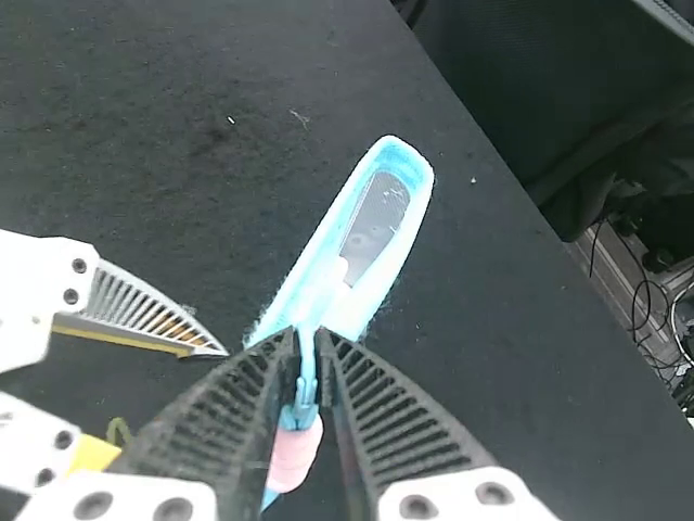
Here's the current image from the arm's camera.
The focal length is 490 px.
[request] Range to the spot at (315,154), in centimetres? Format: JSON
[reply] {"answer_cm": 44.7}
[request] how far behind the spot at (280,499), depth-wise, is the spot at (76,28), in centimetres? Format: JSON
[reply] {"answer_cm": 10.1}
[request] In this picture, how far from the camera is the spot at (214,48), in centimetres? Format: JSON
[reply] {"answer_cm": 46.4}
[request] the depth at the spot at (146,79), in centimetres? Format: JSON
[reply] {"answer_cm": 42.8}
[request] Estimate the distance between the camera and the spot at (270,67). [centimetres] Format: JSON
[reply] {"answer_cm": 47.3}
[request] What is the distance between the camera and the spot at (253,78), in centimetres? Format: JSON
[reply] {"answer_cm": 46.1}
